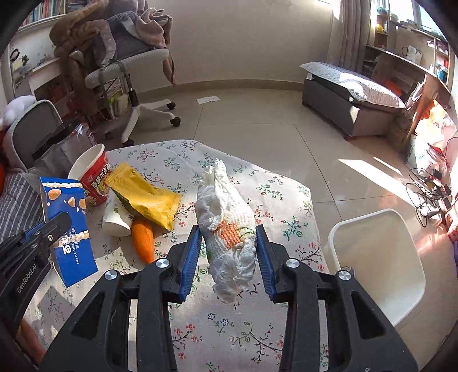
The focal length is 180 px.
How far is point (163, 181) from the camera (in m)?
0.329
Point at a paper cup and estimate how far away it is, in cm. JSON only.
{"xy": [114, 217], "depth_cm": 21.8}
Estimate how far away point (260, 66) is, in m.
1.321
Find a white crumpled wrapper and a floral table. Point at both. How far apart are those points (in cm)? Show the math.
White crumpled wrapper: pixel (225, 229), depth: about 10.3 cm
Floral table: pixel (286, 200), depth: about 28.1 cm
Gap across the image: about 9.7 cm
Depth gap = 28.1 - 10.3 = 17.8 cm
Straight-line distance = sqrt(gap across the image^2 + depth gap^2) = sqrt(9.7^2 + 17.8^2) = 20.3 cm
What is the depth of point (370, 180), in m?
0.649
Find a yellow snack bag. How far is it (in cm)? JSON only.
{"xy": [142, 197], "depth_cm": 24.5}
